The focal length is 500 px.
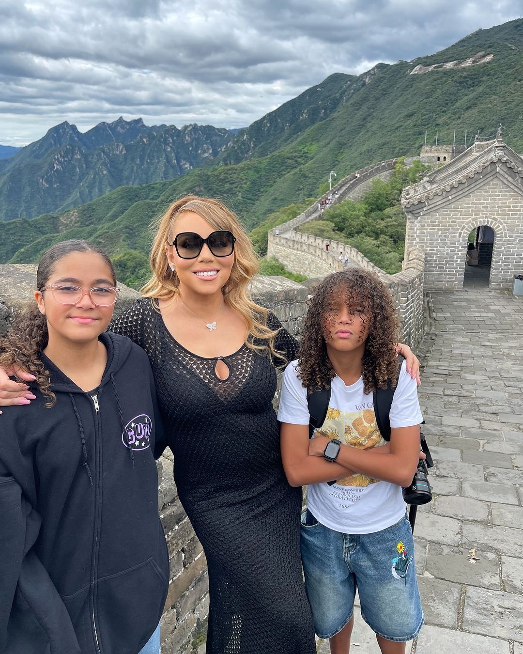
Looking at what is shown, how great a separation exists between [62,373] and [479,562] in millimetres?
3207

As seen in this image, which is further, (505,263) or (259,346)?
(505,263)

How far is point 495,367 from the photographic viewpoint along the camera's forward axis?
313 inches

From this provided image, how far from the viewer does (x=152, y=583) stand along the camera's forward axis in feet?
5.02

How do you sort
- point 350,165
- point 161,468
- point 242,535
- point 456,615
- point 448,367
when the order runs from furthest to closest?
point 350,165, point 448,367, point 456,615, point 161,468, point 242,535

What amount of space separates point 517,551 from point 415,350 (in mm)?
5414

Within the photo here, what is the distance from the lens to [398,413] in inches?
74.8

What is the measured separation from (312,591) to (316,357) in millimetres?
964

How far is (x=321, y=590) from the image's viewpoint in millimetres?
2027

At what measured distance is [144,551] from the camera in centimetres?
151

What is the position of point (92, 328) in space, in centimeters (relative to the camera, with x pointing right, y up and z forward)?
(-49, 0, 145)

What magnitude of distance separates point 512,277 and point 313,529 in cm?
1400

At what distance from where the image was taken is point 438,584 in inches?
125

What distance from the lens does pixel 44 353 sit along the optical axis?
1.45m

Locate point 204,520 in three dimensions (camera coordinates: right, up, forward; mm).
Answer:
(-204, -686, 1785)

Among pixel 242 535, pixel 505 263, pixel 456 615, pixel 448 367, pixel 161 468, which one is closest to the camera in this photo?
pixel 242 535

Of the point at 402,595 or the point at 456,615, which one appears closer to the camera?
the point at 402,595

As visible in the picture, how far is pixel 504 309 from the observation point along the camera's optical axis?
12000mm

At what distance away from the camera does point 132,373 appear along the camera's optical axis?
157 centimetres

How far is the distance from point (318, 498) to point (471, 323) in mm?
9691

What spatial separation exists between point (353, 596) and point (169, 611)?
85 centimetres

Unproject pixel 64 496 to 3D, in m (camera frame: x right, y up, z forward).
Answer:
(-0.52, -0.45, 1.33)

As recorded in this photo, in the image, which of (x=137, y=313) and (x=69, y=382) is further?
(x=137, y=313)
